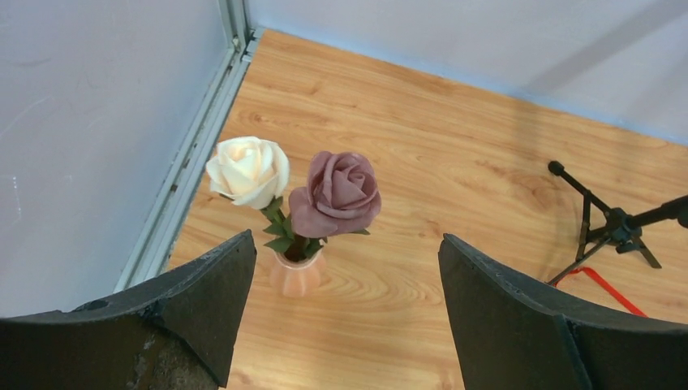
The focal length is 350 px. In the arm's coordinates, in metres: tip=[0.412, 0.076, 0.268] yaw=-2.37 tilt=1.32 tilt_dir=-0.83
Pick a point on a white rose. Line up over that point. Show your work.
White rose: at (247, 170)
Spot straight below the gripper: (319, 310)
Error right in the image ≈ -0.052 m
Error up in the image ≈ 0.048 m
Image right, in the arm's axes = (cos(yaw), sin(yaw)) = (cos(-2.37), sin(-2.37)) = (-0.717, -0.697)
Image up, in the arm's axes = (-sin(yaw), cos(yaw)) = (0.697, -0.717)
Move = error right * image right + error up * image up = -0.052 * (-0.717, -0.697) + 0.048 * (0.697, -0.717) = (0.071, 0.002) m
New position = tip + move = (0.412, 0.076) + (0.071, 0.002) = (0.483, 0.078) m
Length of the move = sqrt(0.071^2 + 0.002^2) = 0.071 m
Lined up already (within 0.02 m)? 0.071 >= 0.02, so no
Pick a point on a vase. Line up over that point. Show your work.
Vase: at (294, 276)
Spot straight below the gripper: (319, 310)
Error right in the image ≈ -0.026 m
Error up in the image ≈ 0.014 m
Image right, in the arm's axes = (cos(yaw), sin(yaw)) = (cos(-2.37), sin(-2.37)) = (-0.717, -0.697)
Image up, in the arm's axes = (-sin(yaw), cos(yaw)) = (0.697, -0.717)
Move = error right * image right + error up * image up = -0.026 * (-0.717, -0.697) + 0.014 * (0.697, -0.717) = (0.028, 0.008) m
New position = tip + move = (0.412, 0.076) + (0.028, 0.008) = (0.440, 0.084) m
Length of the move = sqrt(0.028^2 + 0.008^2) = 0.029 m
Lined up already (within 0.02 m)? 0.029 >= 0.02, so no
